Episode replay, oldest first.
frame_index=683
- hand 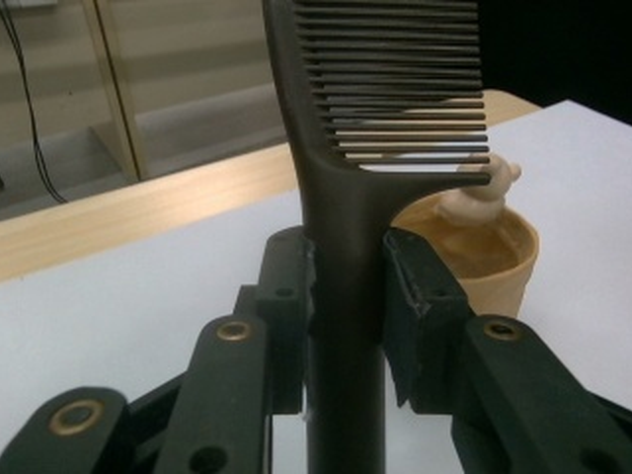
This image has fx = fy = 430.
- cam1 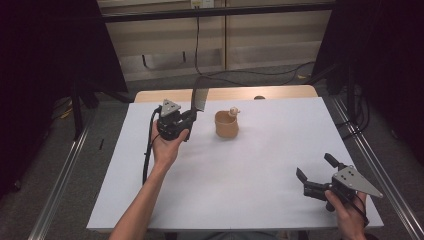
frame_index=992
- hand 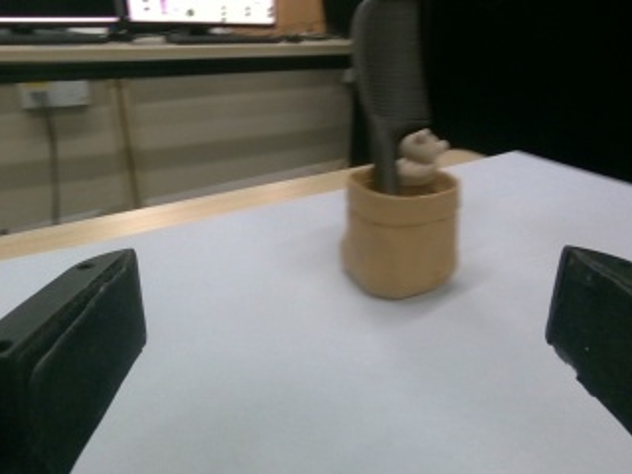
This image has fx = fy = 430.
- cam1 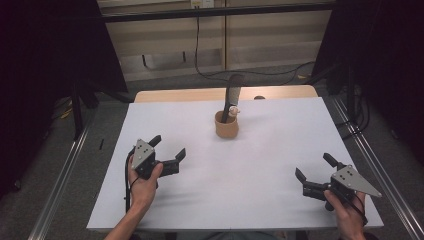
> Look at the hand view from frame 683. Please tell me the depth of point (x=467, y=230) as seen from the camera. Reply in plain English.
The camera is 0.234m from point (x=467, y=230).
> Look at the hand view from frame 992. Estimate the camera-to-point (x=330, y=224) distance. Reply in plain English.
0.402m.
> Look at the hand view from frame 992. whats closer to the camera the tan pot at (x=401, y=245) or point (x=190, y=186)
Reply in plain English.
That's the tan pot at (x=401, y=245).
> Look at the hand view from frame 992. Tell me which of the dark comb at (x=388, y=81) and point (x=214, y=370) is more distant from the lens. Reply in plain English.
The dark comb at (x=388, y=81), it's more distant.
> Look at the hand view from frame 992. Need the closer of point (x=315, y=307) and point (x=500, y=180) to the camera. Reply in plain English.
Point (x=315, y=307) is nearer.
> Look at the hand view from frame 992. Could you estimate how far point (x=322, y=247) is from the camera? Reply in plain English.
The camera is 0.364m from point (x=322, y=247).
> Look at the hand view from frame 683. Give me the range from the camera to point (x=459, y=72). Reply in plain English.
Roughly 0.105m.
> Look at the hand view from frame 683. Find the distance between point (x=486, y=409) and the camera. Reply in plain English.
Approximately 0.062m.
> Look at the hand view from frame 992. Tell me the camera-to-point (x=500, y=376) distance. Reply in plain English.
I'd estimate 0.244m.
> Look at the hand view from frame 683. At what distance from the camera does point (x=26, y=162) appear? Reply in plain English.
Close to 1.525m.
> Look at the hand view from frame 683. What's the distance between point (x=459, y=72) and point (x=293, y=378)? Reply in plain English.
They're about 0.081m apart.
